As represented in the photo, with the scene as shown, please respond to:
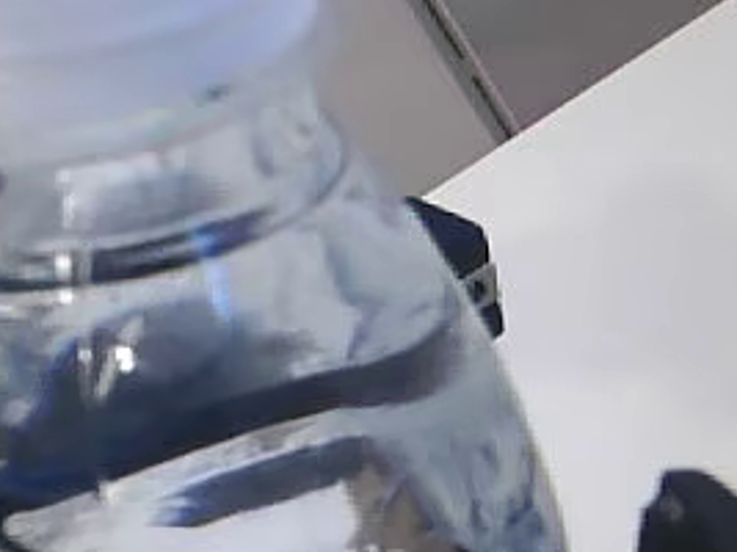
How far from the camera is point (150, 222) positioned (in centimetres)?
9.9

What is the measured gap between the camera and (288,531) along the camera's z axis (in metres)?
0.102

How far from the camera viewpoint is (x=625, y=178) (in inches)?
29.50

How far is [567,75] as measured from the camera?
138.4 centimetres

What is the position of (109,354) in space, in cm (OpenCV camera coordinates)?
(-1.9, 0.6, 10.0)

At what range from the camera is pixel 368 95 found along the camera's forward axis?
1303 mm

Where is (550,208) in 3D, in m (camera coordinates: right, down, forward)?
(0.101, -0.038, 0.765)

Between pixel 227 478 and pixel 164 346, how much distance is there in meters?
0.011

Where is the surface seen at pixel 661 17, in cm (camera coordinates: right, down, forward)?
(29.7, -26.4, 140.0)

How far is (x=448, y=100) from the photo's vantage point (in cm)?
134.3

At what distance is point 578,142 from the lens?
791mm

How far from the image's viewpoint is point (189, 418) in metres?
0.101

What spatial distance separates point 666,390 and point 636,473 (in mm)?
45

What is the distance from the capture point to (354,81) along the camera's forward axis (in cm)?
129.1
